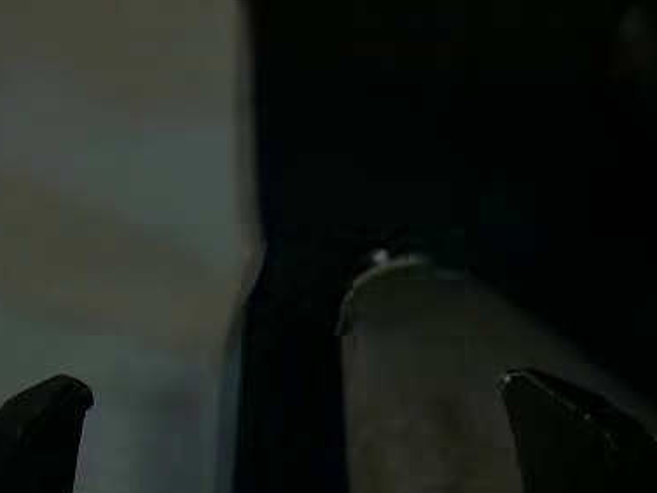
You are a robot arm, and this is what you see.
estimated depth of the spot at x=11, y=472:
7.6 cm
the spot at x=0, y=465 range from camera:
7.6 cm
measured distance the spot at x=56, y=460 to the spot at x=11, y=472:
1.5 cm
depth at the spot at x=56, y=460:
9.0 cm
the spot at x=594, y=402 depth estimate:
9.7 cm
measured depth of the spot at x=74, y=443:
9.8 cm
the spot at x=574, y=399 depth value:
9.9 cm
